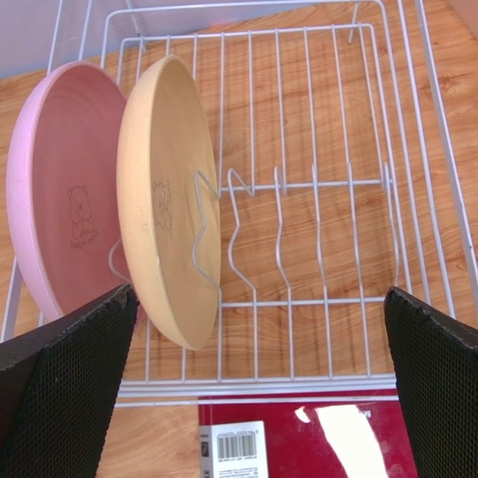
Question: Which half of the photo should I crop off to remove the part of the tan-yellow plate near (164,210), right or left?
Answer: Left

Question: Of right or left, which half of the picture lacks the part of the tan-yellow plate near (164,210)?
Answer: Right

